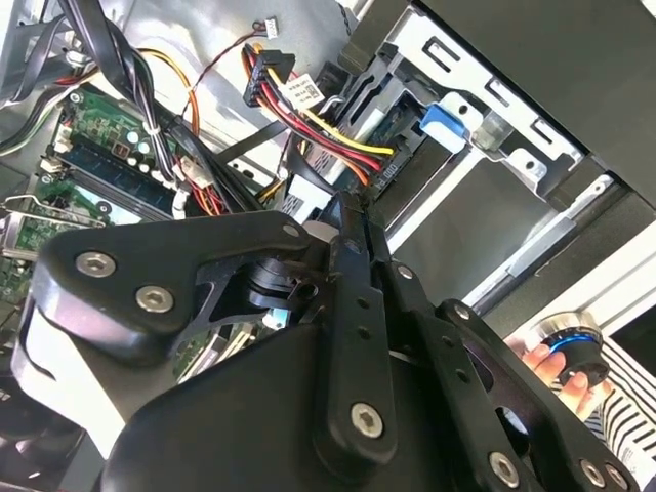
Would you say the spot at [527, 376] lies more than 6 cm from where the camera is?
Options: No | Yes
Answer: Yes
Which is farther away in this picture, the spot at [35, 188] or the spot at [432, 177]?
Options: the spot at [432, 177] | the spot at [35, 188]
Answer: the spot at [35, 188]
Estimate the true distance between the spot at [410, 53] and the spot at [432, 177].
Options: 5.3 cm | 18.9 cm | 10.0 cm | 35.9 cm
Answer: 5.3 cm
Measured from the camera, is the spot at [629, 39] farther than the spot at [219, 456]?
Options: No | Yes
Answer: Yes
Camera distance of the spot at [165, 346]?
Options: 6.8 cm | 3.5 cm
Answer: 6.8 cm
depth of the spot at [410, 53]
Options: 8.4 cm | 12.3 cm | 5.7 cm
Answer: 12.3 cm
